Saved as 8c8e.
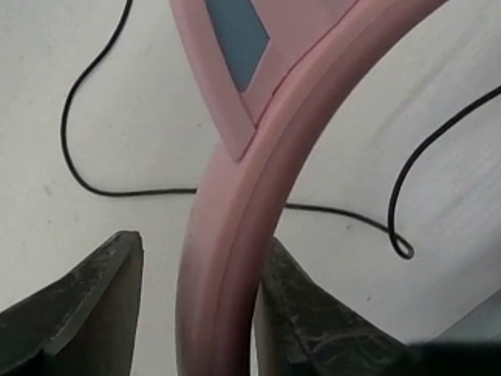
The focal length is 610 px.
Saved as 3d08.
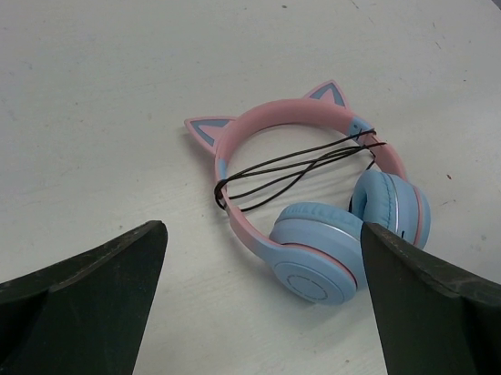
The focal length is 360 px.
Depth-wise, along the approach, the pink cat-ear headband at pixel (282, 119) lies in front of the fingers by 21.2 centimeters.
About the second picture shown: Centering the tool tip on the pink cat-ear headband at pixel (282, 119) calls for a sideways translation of 1.1 centimeters to the right.
